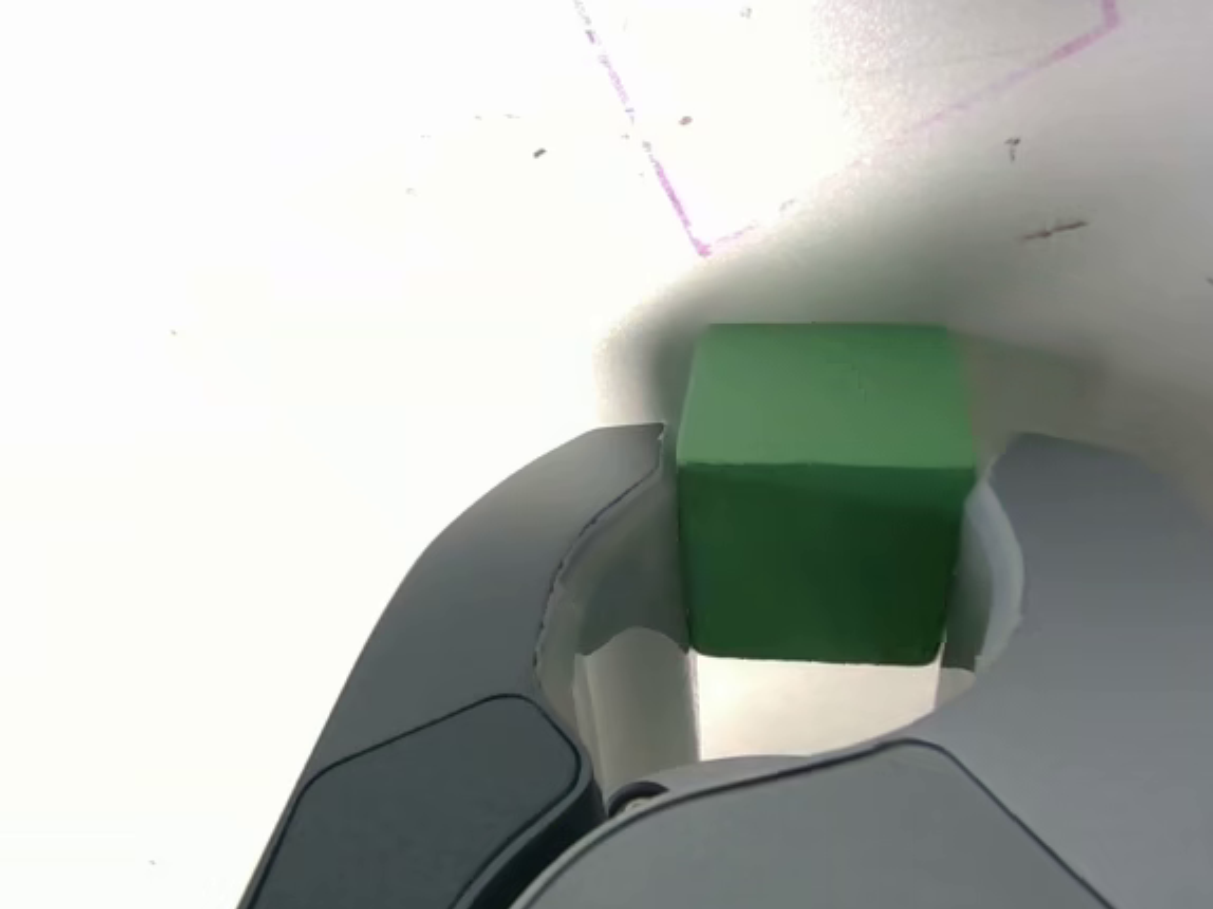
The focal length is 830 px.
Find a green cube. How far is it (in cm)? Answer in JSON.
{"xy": [825, 493], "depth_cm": 10.5}
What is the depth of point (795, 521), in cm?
10.8
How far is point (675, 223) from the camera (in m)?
0.129
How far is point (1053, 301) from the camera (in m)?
0.129
